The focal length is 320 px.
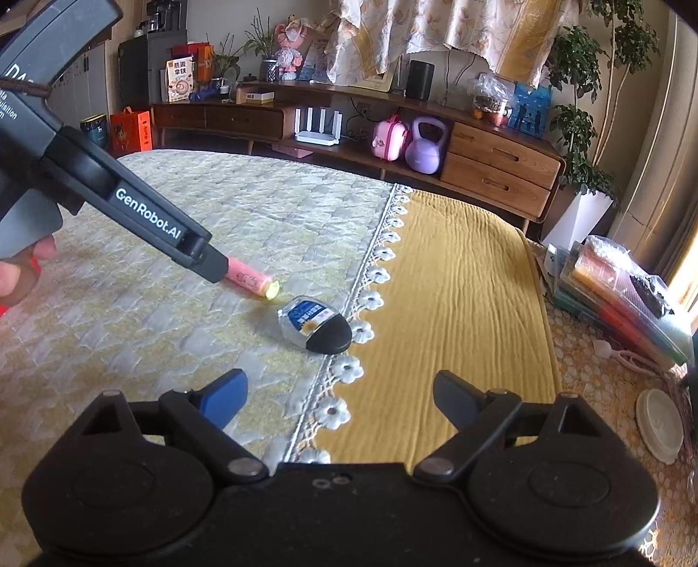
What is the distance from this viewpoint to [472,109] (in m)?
1.342

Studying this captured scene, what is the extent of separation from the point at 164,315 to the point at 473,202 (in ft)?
4.932

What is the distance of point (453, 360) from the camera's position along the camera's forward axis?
0.224m

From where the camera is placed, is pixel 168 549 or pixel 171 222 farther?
pixel 171 222

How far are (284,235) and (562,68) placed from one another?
1462 millimetres

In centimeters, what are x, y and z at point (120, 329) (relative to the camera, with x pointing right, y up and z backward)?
(-17.0, -2.4, -20.5)

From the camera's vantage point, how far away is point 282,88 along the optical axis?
4.851ft

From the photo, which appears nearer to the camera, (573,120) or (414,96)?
(573,120)

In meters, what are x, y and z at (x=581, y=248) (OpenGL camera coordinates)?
(0.290, 0.060, -0.314)

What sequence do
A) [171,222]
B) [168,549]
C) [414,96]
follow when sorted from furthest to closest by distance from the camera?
[414,96] > [171,222] > [168,549]

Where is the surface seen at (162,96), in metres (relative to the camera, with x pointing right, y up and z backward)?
(-1.261, 1.410, -1.693)

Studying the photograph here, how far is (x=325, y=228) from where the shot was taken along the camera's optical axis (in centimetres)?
33.0

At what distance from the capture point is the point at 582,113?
97.7 centimetres

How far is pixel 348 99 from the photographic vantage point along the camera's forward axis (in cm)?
154.6

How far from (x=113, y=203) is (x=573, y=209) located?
5.074ft

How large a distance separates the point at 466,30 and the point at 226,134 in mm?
1414

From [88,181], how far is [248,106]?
1.758 meters

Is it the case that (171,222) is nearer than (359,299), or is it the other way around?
(171,222)

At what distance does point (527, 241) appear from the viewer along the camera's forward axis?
365 mm

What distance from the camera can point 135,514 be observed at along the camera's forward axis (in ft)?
0.121

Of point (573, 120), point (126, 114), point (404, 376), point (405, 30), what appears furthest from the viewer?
point (126, 114)

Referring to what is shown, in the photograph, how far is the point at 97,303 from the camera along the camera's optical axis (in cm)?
22.0

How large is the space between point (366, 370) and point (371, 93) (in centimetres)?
156.9
